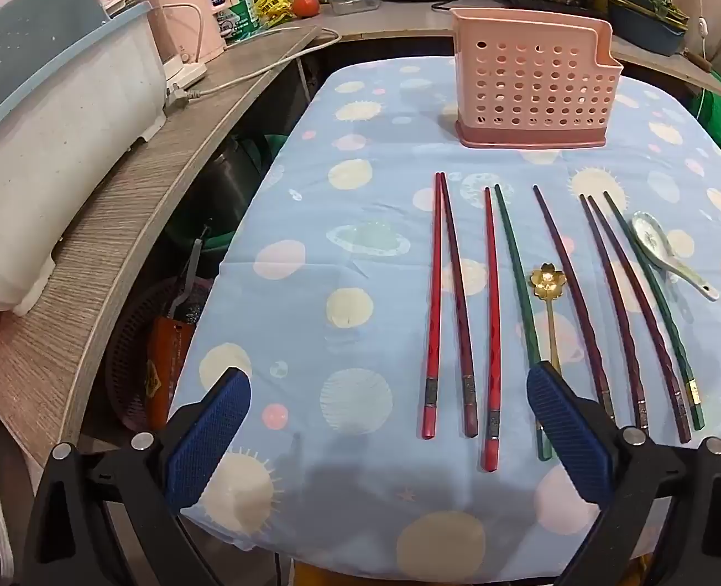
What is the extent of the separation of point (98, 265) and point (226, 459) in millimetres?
201

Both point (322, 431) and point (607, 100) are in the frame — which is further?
point (607, 100)

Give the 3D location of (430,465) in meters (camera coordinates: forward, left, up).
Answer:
(0.186, -0.041, -0.106)

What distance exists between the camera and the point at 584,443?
0.222 feet

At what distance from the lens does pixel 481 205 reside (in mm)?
283

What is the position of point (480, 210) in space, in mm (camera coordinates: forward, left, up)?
(281, -106, 72)

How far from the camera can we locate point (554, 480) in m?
0.162

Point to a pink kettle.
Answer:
(191, 13)

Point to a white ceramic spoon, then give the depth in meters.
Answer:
[656,245], 0.220 meters

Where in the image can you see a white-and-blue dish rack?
(36,128)

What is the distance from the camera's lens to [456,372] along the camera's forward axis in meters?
0.214

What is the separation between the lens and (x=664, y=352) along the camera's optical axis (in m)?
0.174

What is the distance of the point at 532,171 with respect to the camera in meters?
0.294

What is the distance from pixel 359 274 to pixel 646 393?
241 millimetres

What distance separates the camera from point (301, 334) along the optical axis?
250 mm

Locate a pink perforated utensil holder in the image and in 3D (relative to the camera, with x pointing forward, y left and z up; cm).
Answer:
(534, 82), at (25.1, -16.6, 20.2)

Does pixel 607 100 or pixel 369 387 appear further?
pixel 607 100

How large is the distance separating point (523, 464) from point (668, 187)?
1.105 feet

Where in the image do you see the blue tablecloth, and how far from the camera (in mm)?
(362, 251), 280 mm

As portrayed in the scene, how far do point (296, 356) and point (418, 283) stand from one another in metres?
0.106

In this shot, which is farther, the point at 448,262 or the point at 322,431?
the point at 448,262

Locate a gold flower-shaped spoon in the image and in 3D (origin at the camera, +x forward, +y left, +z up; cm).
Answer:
[546, 281], at (22.5, -13.7, 0.7)

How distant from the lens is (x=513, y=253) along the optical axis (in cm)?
24.9
